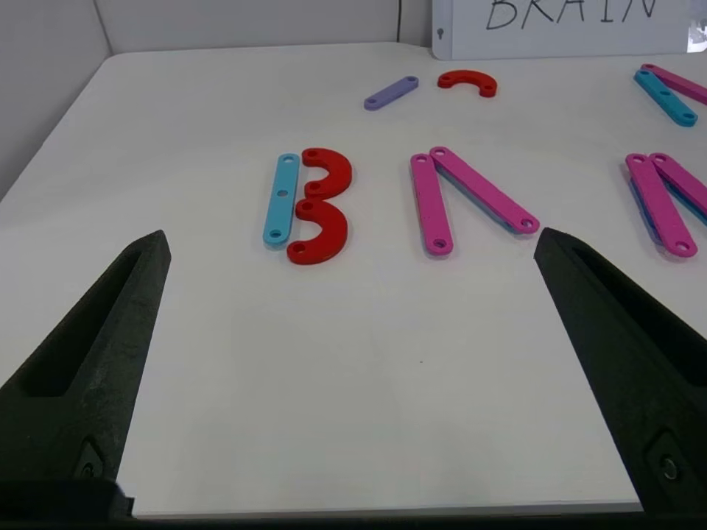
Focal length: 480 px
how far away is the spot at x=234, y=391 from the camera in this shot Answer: That's 282 mm.
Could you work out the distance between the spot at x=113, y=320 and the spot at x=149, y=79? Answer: Close to 593 mm.
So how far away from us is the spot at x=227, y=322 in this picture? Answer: Estimated at 318 mm.
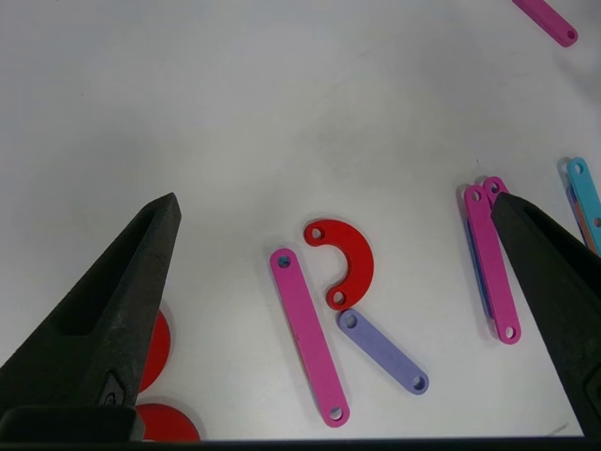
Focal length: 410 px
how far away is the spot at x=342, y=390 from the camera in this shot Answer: That's 295 mm.
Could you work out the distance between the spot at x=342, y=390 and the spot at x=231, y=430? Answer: Close to 82 mm.
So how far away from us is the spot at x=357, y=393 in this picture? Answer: Estimated at 297 mm.
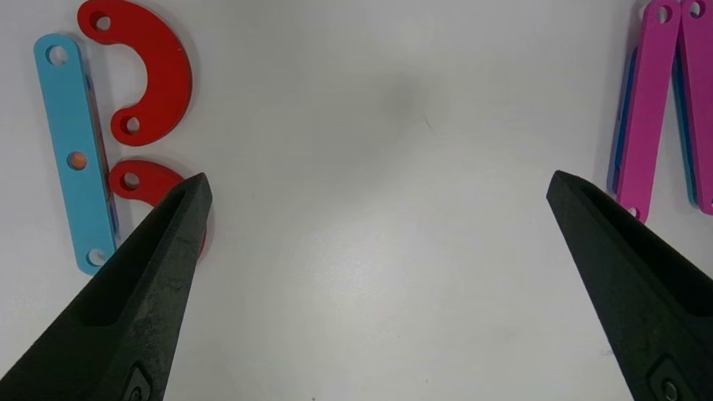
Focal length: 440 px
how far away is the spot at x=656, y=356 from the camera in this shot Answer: That's 81 mm.
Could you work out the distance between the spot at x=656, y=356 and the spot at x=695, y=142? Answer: Close to 233 mm.
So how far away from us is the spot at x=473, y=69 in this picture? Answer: Estimated at 243 mm.
